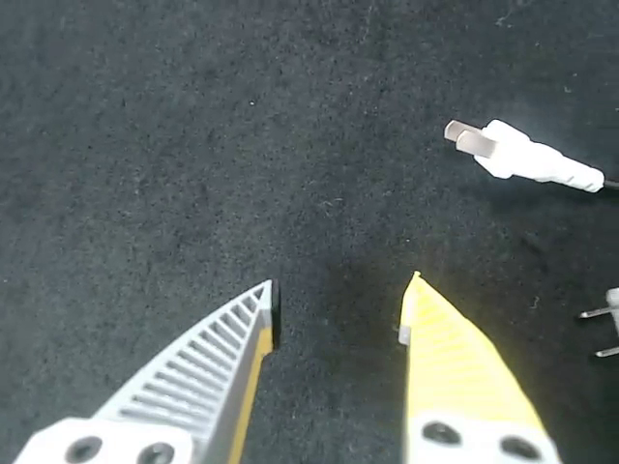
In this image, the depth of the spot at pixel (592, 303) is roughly 15.0 centimeters.
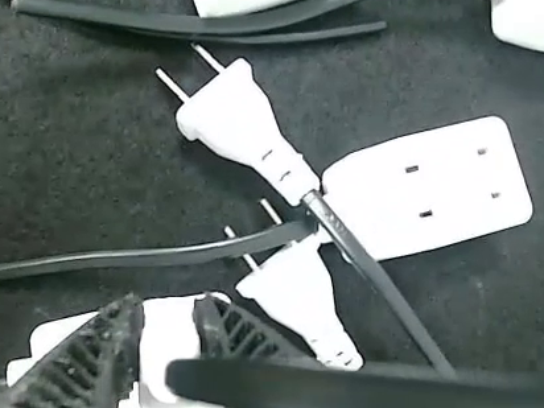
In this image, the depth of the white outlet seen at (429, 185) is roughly 16.0 centimeters.
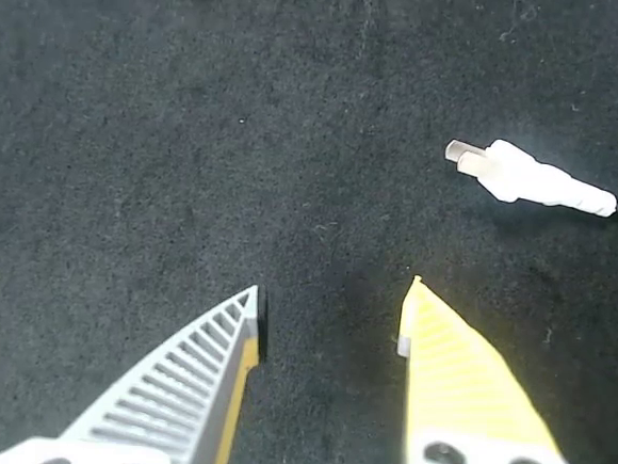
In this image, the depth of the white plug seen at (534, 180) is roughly 15.2 centimeters.
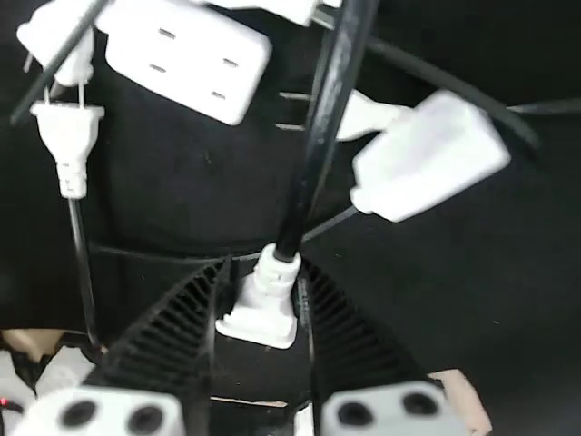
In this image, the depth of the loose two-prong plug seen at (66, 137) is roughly 15.5 centimeters.
